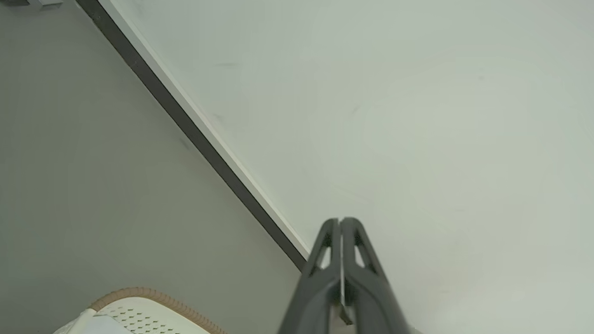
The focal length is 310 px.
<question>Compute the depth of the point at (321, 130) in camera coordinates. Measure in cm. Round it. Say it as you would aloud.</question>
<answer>Sixty-nine centimetres.</answer>
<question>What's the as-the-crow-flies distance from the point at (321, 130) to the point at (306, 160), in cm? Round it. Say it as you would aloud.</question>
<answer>Eight centimetres.</answer>
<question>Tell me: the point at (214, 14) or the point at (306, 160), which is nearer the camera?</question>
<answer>The point at (214, 14).</answer>
